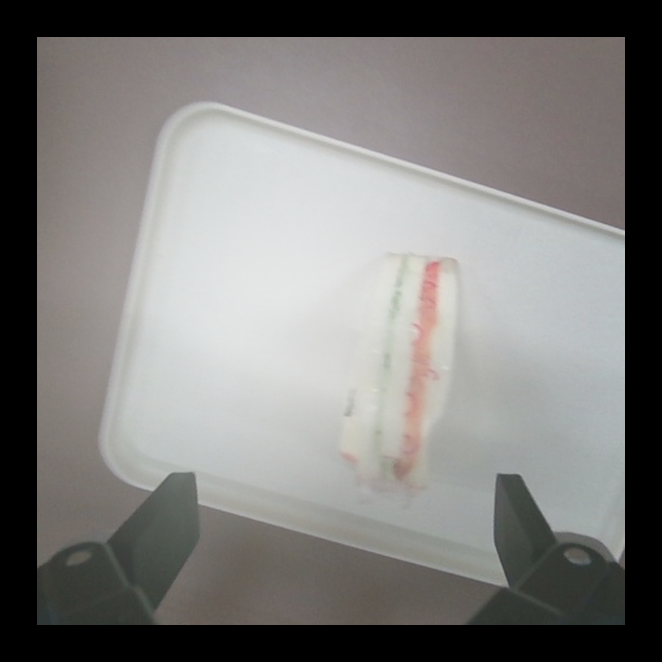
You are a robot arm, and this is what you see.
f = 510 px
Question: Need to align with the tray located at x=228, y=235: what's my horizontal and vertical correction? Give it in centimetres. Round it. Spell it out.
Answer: nine centimetres left; eight centimetres up

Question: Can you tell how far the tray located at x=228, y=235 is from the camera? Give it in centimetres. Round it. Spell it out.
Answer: thirty-three centimetres

